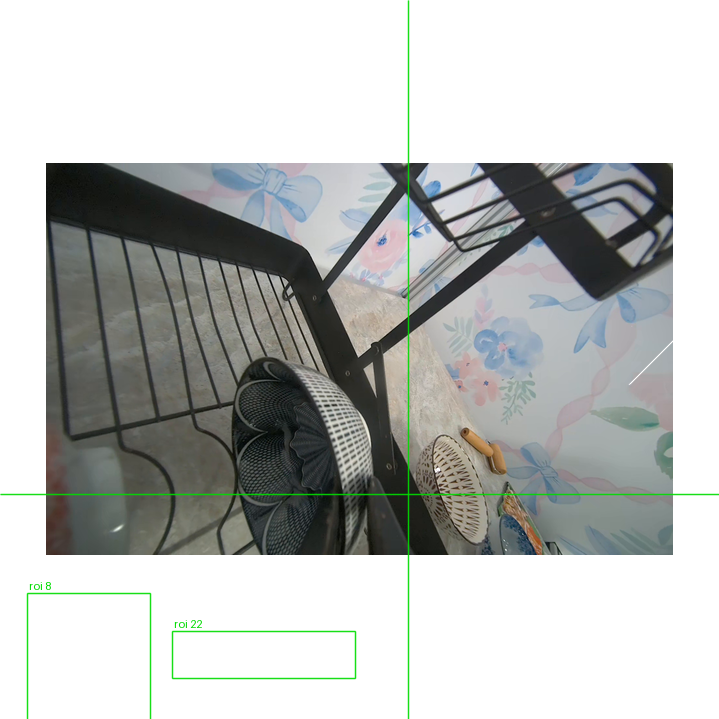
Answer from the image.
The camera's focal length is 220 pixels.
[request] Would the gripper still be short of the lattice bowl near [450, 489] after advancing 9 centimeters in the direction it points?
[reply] Yes.
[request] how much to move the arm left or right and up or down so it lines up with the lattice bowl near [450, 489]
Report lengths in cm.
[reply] Pointing the fingers straight at the lattice bowl near [450, 489] calls for a shift of 13.5 centimeters to the right and 20.3 centimeters down.
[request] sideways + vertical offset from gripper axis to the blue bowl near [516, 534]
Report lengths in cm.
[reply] For a straight-on approach to the blue bowl near [516, 534], shift the end effector 24.6 centimeters to the right and 28.1 centimeters down.
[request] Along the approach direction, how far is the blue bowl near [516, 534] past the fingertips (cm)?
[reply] Projected onto the approach axis, the distance from the fingertips to the blue bowl near [516, 534] comes to 12.4 centimeters.
